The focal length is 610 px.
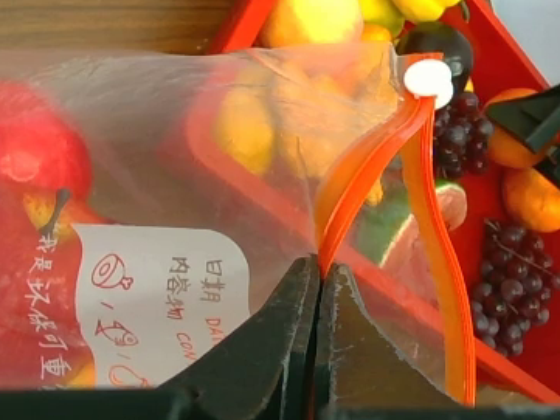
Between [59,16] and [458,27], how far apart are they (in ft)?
1.10

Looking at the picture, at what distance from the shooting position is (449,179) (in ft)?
1.68

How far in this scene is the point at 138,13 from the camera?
1.289 ft

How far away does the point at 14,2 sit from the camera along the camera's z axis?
0.35 metres

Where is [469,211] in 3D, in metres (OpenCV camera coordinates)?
(0.186, 0.002, 0.577)

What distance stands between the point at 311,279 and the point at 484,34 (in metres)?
0.47

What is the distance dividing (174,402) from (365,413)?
11 millimetres

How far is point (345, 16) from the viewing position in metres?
0.39

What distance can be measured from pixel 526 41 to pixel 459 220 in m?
0.32

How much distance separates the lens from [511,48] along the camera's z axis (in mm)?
531

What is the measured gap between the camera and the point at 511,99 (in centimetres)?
52.2

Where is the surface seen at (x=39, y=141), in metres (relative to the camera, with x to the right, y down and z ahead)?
(-0.098, -0.029, 0.260)

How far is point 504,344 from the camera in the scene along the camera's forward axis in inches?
20.80

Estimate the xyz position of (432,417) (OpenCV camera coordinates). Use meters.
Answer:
(0.009, 0.012, 0.034)

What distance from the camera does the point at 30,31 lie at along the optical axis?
0.35 m

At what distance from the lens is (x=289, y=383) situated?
0.270 feet
